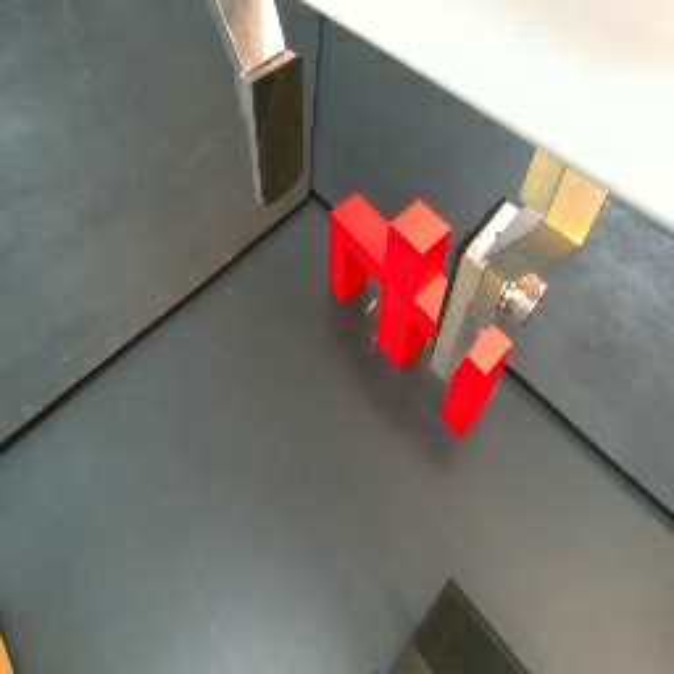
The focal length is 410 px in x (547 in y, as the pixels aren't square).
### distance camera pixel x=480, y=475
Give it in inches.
about 12.0in

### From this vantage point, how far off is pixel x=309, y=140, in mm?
about 439mm

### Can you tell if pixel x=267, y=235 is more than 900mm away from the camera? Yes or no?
no

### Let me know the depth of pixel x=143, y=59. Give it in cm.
about 34.8cm

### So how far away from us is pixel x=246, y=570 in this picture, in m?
about 0.274m

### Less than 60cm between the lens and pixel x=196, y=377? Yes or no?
yes

